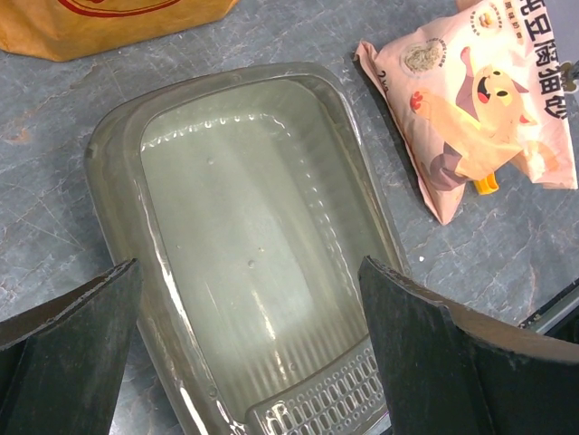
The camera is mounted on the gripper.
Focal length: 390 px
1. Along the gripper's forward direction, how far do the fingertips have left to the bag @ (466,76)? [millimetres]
321 millimetres.
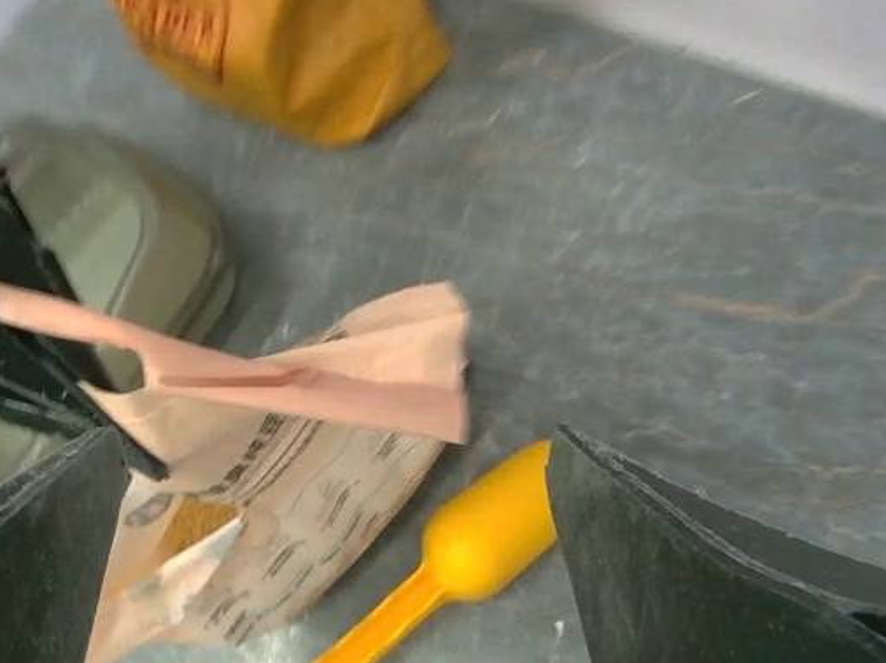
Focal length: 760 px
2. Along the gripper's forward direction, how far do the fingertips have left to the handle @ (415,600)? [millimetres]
95 millimetres.
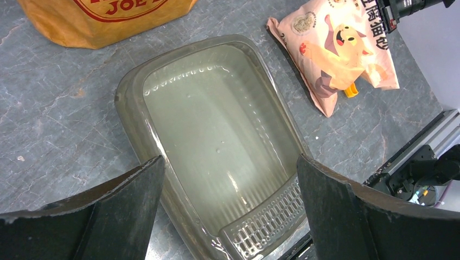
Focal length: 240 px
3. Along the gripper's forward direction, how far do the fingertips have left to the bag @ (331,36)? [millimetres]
355 millimetres.
